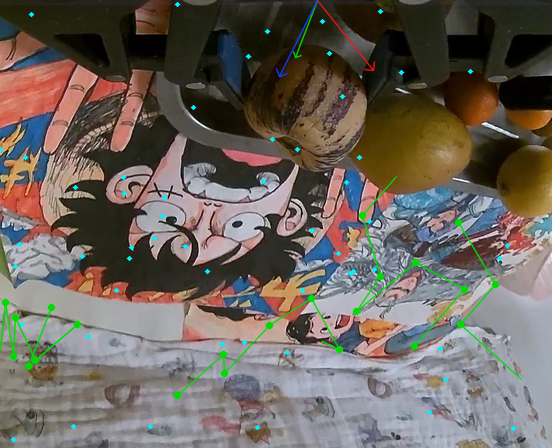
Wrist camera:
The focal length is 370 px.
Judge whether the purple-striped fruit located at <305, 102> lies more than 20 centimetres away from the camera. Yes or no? no
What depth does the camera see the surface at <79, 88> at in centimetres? approx. 14.9 centimetres
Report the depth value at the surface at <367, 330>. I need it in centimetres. approx. 42.5 centimetres
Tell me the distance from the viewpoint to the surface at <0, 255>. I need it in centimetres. approx. 22.3 centimetres
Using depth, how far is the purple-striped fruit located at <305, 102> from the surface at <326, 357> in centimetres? approx. 37.4 centimetres
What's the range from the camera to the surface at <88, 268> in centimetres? approx. 25.4 centimetres
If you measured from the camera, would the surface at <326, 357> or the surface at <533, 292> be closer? the surface at <326, 357>
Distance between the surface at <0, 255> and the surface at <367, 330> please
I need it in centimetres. approx. 39.3 centimetres
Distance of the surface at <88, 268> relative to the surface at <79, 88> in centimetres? approx. 15.2 centimetres
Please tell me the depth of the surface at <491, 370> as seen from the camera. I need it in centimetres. approx. 55.4 centimetres
